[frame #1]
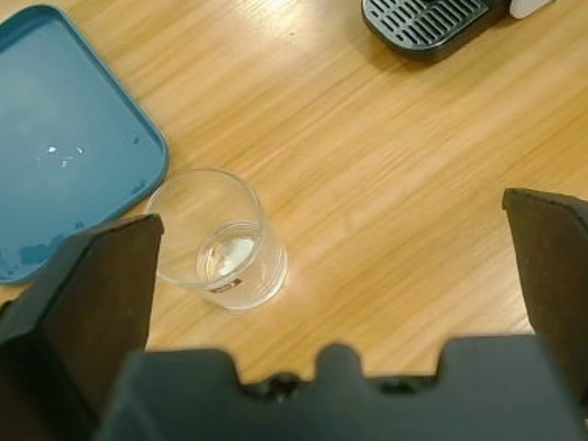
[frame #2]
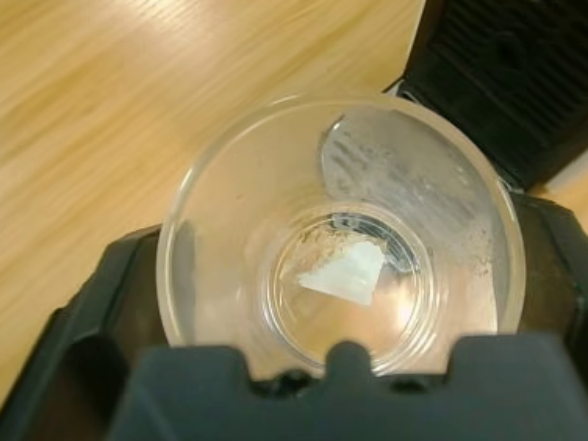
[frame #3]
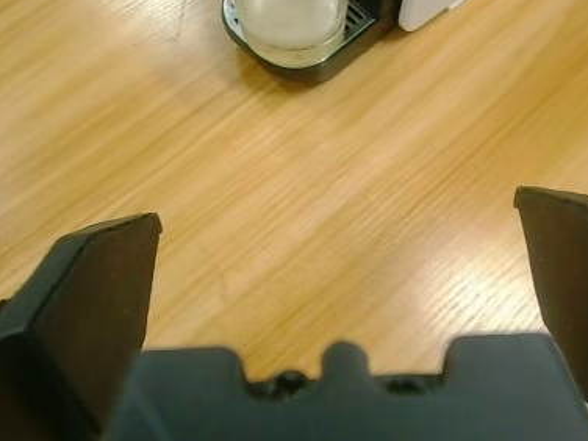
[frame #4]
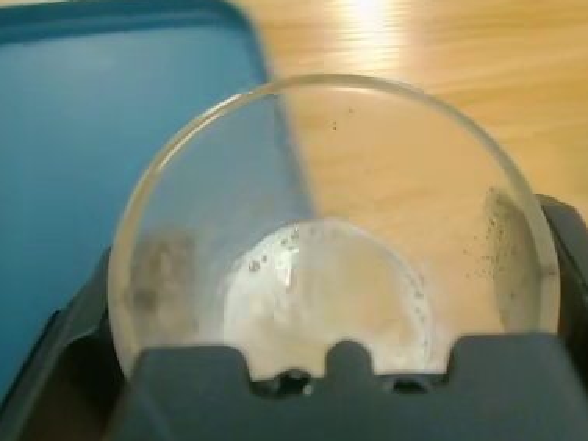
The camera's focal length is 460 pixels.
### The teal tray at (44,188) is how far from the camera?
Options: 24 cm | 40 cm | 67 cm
24 cm

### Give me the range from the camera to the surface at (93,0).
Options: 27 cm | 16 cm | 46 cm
27 cm

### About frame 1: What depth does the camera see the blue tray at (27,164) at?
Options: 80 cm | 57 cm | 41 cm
41 cm

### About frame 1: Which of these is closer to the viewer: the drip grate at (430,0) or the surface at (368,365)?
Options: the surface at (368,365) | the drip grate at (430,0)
the surface at (368,365)

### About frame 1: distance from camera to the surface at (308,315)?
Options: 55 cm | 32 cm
32 cm

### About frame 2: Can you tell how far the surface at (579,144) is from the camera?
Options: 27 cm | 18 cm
18 cm

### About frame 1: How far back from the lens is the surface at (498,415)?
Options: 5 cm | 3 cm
5 cm

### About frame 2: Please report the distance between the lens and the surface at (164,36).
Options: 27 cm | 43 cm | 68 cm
27 cm

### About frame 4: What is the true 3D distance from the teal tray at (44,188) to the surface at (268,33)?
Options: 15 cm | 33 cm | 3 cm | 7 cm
15 cm

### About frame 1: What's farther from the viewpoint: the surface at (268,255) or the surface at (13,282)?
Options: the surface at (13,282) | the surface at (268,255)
the surface at (13,282)

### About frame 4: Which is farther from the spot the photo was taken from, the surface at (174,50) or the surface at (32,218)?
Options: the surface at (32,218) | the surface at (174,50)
the surface at (174,50)

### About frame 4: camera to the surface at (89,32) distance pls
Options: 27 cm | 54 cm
27 cm

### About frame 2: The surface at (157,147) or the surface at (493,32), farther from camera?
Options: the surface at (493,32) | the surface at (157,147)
the surface at (157,147)

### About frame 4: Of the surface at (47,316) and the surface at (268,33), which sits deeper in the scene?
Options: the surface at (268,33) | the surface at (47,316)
the surface at (268,33)

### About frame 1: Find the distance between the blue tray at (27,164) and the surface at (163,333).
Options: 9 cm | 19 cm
19 cm

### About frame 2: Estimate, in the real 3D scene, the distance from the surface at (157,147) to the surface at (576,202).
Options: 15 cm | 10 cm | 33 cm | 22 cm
22 cm

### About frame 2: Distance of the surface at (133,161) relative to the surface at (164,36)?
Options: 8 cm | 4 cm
8 cm

